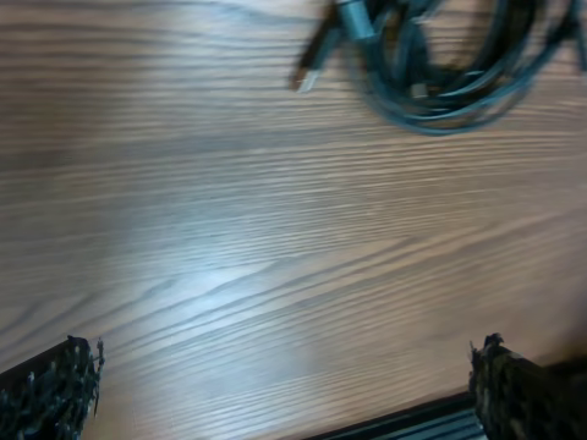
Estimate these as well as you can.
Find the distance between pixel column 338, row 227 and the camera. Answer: 27.9 cm
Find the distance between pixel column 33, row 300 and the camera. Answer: 23.6 cm
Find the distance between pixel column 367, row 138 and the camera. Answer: 25.6 cm
